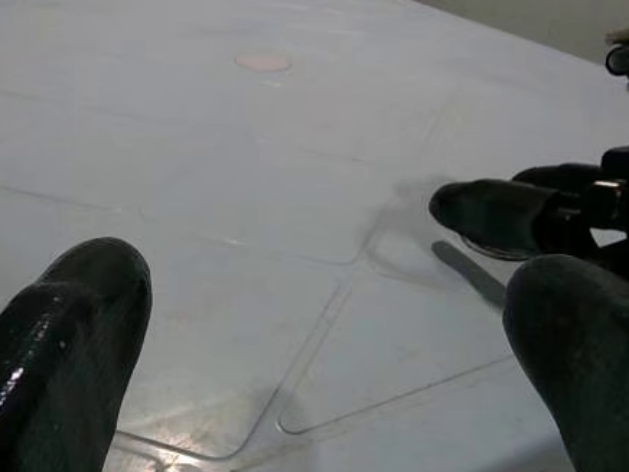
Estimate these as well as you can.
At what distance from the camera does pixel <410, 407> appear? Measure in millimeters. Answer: ~196 millimeters.
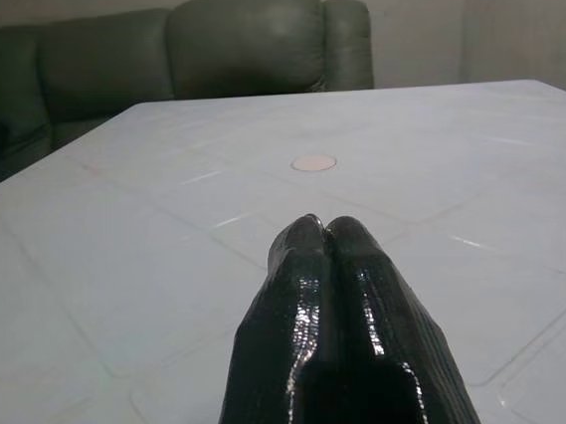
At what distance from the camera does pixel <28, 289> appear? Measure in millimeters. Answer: ~276 millimeters.
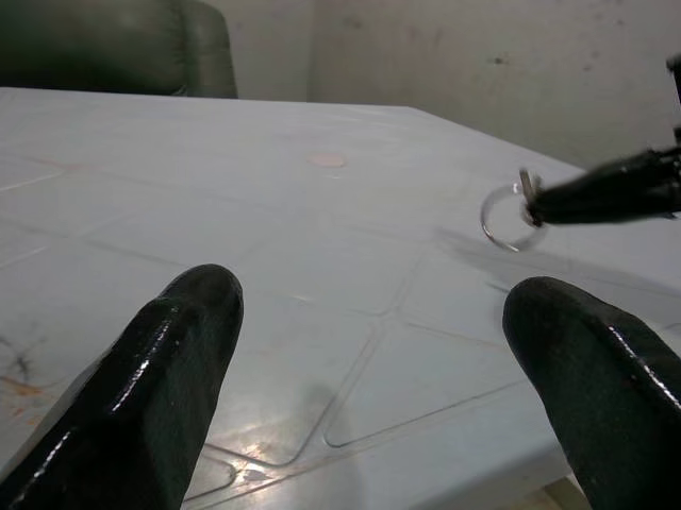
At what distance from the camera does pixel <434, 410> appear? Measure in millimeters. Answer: ~201 millimeters.
